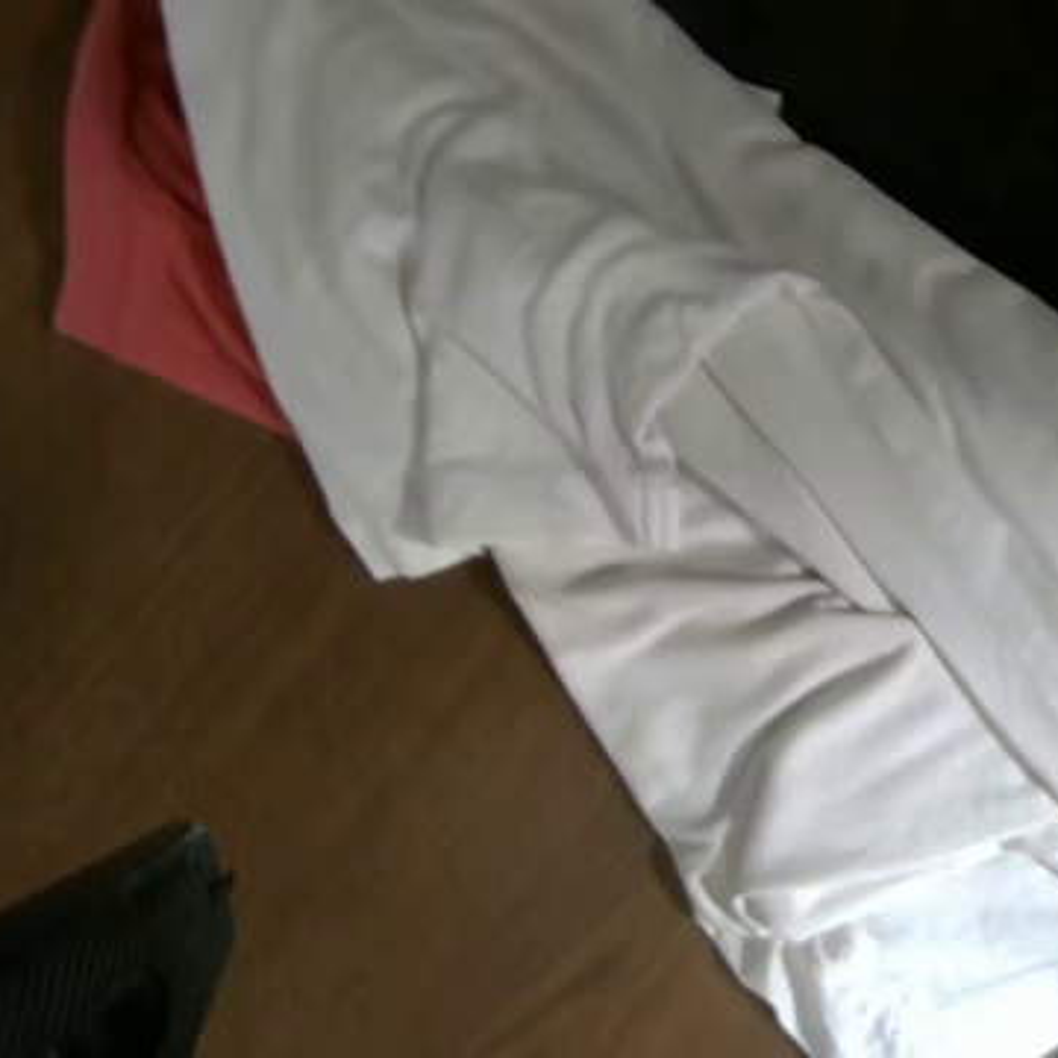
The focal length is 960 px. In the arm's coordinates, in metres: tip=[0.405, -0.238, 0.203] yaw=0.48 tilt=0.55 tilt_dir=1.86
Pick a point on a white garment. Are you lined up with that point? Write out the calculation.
White garment: at (856, 530)
Where the gripper would land: (596, 711)
Error right in the picture ≈ 0.073 m
Error up in the picture ≈ 0.054 m
Picture right, in the arm's axes = (cos(yaw), sin(yaw)) = (cos(0.48), sin(0.48)) = (0.887, 0.462)
Picture up, in the arm's axes = (-sin(yaw), cos(yaw)) = (-0.462, 0.887)
Move = error right · picture right + error up · picture up = 0.073 · (0.887, 0.462) + 0.054 · (-0.462, 0.887) = (0.040, 0.082) m
Target = tip + move = (0.405, -0.238) + (0.040, 0.082) = (0.445, -0.156) m
Length of the move = √(0.040² + 0.082²) = 0.091 m
Lined up (within 0.02 m)? 0.091 ≥ 0.02, so no
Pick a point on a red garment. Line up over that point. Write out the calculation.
Red garment: at (136, 204)
Where the gripper would land: (596, 711)
Error right in the picture ≈ -0.140 m
Error up in the picture ≈ 0.149 m
Picture right, in the arm's axes = (cos(yaw), sin(yaw)) = (cos(0.48), sin(0.48)) = (0.887, 0.462)
Picture up, in the arm's axes = (-sin(yaw), cos(yaw)) = (-0.462, 0.887)
Move = error right · picture right + error up · picture up = -0.140 · (0.887, 0.462) + 0.149 · (-0.462, 0.887) = (-0.193, 0.067) m
Target = tip + move = (0.405, -0.238) + (-0.193, 0.067) = (0.212, -0.171) m
Length of the move = √((-0.193)² + 0.067²) = 0.204 m
Lined up already (within 0.02 m)? 0.204 ≥ 0.02, so no
